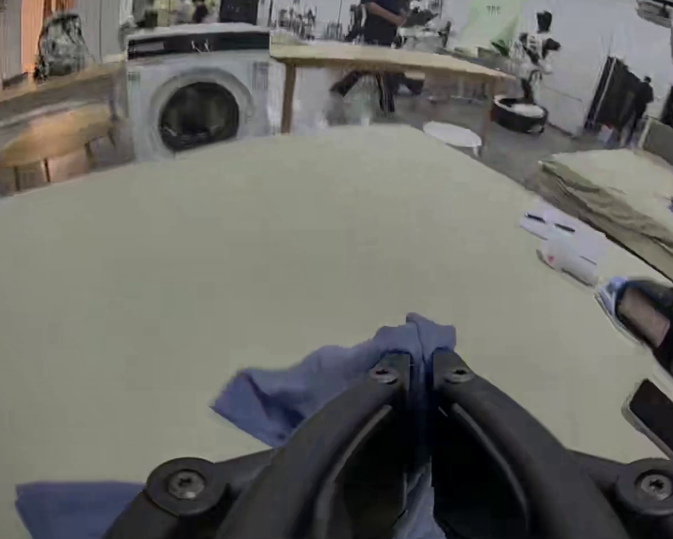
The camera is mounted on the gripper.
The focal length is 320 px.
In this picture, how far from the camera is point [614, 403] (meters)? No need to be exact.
0.31 m.
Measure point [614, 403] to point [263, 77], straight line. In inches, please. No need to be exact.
58 in.
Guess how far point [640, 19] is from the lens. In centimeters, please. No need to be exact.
282 cm.
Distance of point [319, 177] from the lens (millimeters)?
708 mm.
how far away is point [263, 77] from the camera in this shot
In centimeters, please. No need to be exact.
117 cm.
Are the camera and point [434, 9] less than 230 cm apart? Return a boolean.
False
